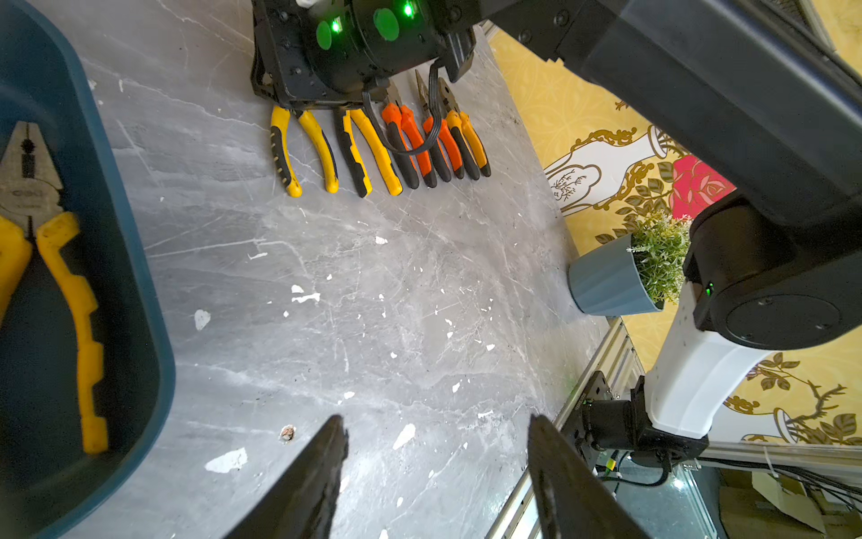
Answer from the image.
Aiming the tool tip at the yellow pliers at (x=306, y=118) without moving forward requires 12.5 cm to the left and 7.1 cm up.
The along-axis distance from the fingertips to the yellow pliers at (x=306, y=118) works out to 26.2 cm.
